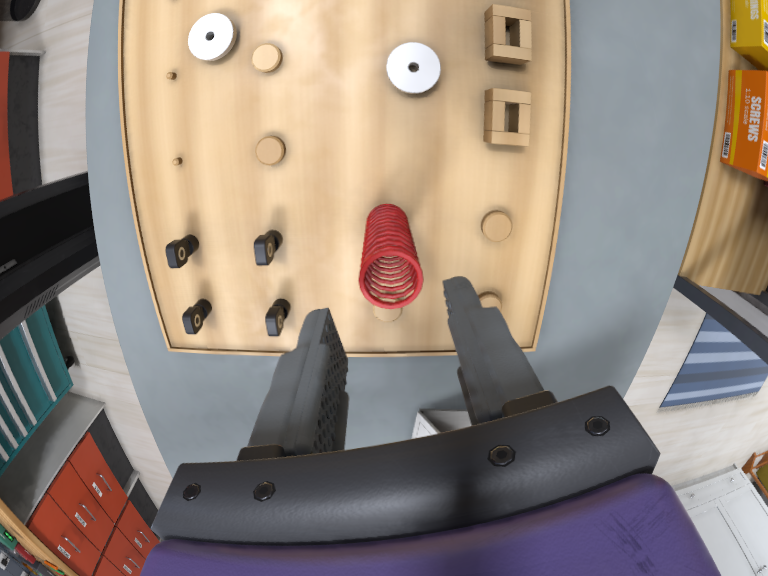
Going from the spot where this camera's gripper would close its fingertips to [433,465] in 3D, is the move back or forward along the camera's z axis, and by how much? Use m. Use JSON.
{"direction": "back", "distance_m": 0.095}

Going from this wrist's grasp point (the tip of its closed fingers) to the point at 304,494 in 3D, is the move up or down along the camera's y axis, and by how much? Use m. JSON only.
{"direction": "down", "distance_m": 0.022}

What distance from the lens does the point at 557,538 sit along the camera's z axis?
38 mm

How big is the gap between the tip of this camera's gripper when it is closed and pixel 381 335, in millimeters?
170

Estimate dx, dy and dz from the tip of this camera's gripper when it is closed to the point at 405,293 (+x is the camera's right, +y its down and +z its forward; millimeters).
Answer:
(8, -11, 44)

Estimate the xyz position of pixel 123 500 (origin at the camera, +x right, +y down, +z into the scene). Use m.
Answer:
(-1.478, 1.206, 1.488)

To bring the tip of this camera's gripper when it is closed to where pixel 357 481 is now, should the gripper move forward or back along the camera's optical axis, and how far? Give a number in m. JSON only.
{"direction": "back", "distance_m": 0.095}

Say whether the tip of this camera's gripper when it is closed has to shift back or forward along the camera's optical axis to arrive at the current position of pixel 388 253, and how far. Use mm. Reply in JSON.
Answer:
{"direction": "forward", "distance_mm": 24}

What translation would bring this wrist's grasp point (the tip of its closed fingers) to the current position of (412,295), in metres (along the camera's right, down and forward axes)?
(0.011, -0.011, 0.034)

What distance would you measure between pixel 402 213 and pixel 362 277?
3.77 inches

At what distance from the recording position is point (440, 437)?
2.47 inches

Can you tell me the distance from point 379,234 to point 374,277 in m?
0.03

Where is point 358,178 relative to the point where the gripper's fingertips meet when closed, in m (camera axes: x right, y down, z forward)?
(-0.022, -0.095, 0.111)

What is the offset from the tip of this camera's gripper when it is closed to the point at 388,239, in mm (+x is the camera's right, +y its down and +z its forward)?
(-1, -40, 38)

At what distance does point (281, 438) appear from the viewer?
85mm

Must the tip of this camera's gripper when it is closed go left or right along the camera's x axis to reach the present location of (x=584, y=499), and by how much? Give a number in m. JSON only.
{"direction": "right", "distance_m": 0.026}

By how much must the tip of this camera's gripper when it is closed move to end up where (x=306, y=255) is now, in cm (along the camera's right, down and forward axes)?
(-6.5, -4.0, 13.6)

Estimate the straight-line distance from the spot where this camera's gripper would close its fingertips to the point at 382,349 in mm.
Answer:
179

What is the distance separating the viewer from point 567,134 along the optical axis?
0.24 meters

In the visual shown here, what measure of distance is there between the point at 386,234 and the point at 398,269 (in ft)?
0.12
